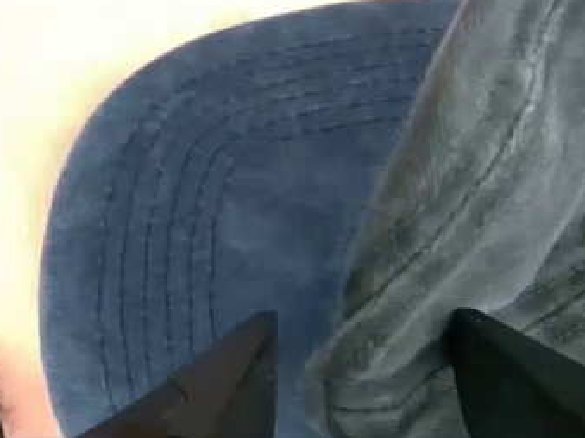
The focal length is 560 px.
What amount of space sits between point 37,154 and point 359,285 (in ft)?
0.369

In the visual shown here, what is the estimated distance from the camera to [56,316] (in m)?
0.132

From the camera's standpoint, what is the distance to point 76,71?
0.157m

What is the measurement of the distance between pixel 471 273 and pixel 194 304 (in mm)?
66

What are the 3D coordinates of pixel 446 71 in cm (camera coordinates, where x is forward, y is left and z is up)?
(8.5, -2.3, 2.2)

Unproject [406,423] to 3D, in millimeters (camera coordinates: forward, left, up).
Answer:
(99, -21, -37)

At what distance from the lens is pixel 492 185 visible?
86 mm

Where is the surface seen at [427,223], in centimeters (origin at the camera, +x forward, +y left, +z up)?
(8.8, -2.1, -0.1)

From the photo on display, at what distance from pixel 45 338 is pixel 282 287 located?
0.191ft

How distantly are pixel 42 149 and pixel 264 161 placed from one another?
7.2 cm

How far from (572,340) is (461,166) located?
6.5 cm

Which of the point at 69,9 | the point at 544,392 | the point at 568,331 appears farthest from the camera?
the point at 69,9

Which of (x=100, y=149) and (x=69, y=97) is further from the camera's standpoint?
(x=69, y=97)

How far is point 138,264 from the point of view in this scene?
5.11 inches

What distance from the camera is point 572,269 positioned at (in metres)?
0.129

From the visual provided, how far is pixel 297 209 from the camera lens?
129 mm

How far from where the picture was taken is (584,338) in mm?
124

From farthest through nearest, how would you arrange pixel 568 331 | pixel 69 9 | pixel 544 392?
1. pixel 69 9
2. pixel 568 331
3. pixel 544 392

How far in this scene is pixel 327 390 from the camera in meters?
0.096

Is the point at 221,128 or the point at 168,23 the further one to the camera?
the point at 168,23

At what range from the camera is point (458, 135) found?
0.279 feet

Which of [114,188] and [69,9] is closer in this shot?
[114,188]

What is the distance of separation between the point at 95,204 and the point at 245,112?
1.62 inches
